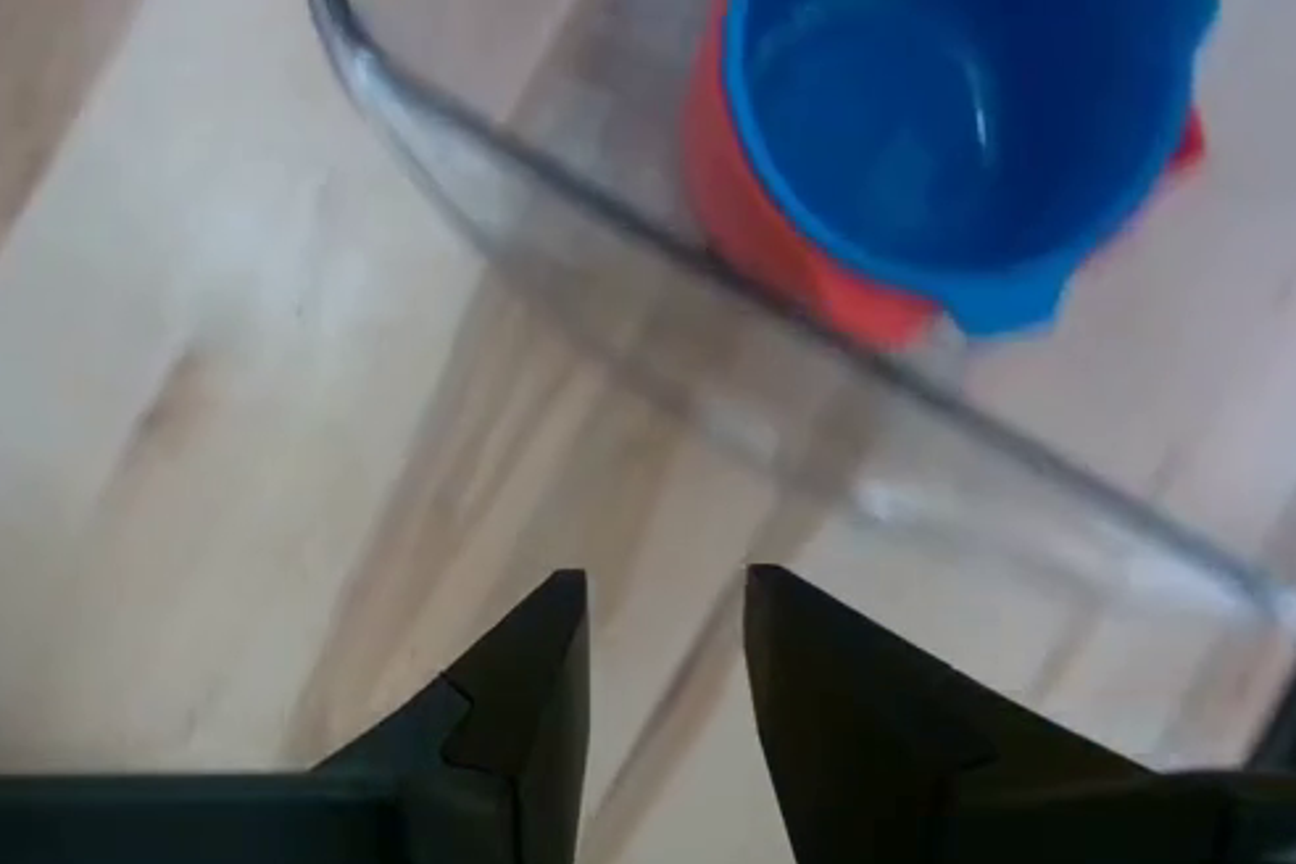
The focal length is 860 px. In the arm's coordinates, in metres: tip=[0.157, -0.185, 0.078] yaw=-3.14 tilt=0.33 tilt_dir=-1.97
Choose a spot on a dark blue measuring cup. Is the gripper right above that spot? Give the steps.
Dark blue measuring cup: pixel (957, 104)
Going straight down, the gripper lands at: (581, 523)
Offset right in the picture: about 0.081 m
Offset up in the picture: about 0.094 m
Picture right, in the arm's axes = (cos(yaw), sin(yaw)) = (cos(-3.14), sin(-3.14)) = (-1.000, -0.002)
Picture up, in the arm's axes = (-sin(yaw), cos(yaw)) = (0.002, -1.000)
Move = offset right * picture right + offset up * picture up = 0.081 * (-1.000, -0.002) + 0.094 * (0.002, -1.000) = (-0.081, -0.094) m
Goal = tip + move = (0.157, -0.185) + (-0.081, -0.094) = (0.076, -0.279) m
Distance to move = sqrt((-0.081)^2 + (-0.094)^2) = 0.124 m
Lined up (within 0.02 m)? 0.124 >= 0.02, so no
